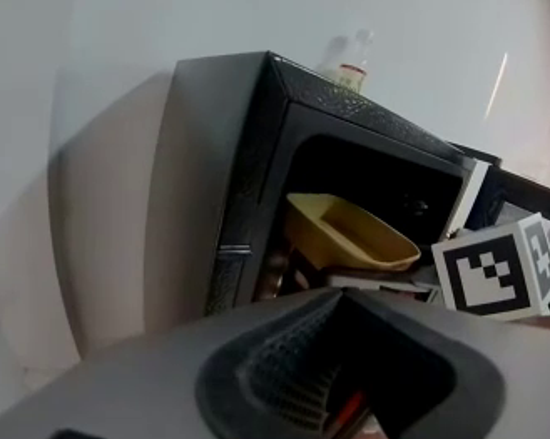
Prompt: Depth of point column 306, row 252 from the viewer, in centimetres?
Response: 29.0

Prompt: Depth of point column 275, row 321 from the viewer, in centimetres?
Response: 9.2

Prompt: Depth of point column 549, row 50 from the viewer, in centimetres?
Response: 100.0

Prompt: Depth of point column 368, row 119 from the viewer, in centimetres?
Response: 15.7

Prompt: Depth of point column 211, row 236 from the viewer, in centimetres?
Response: 15.8

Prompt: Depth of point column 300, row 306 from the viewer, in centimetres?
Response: 10.4

